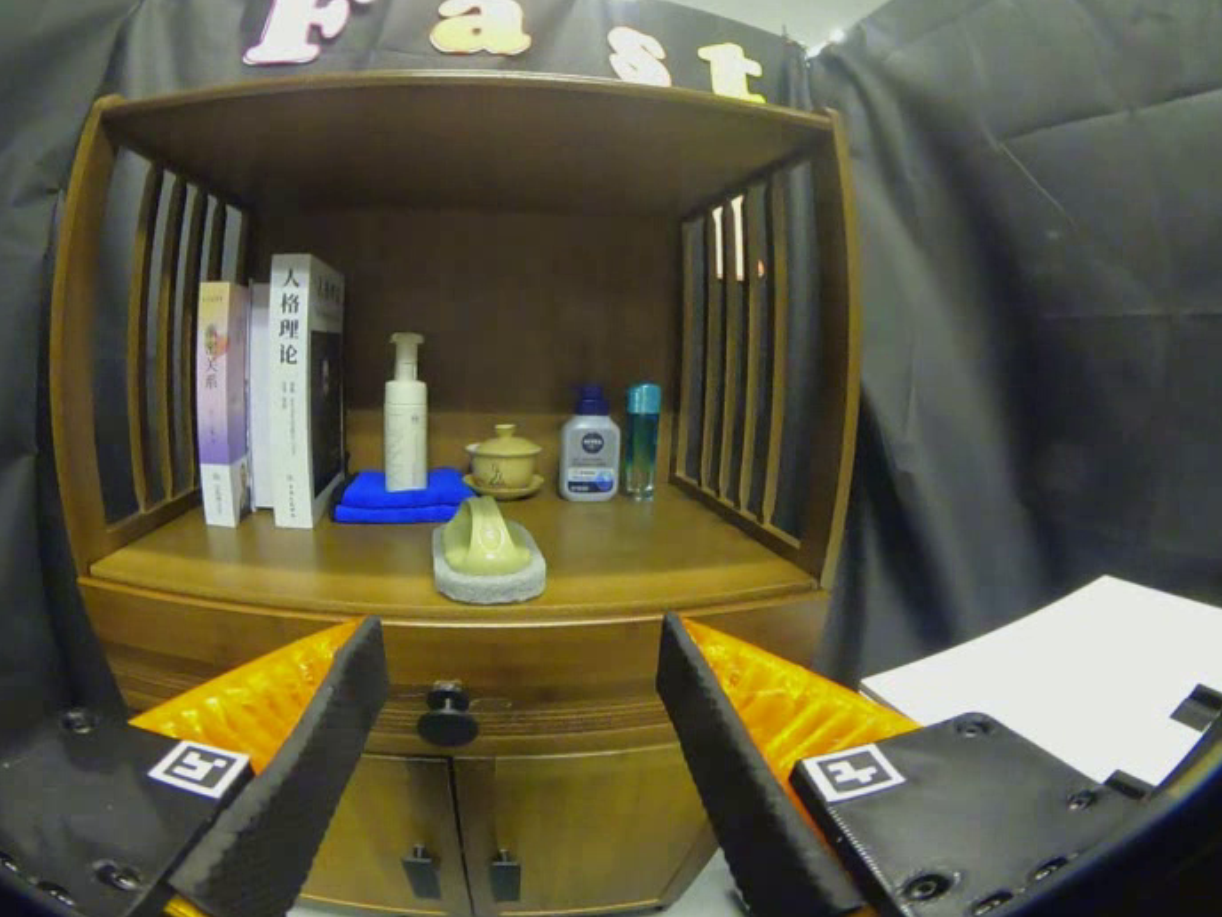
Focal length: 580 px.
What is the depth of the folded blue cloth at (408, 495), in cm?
54.0
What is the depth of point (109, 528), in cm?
34.7
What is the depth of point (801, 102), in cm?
115.1
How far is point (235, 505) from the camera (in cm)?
45.8
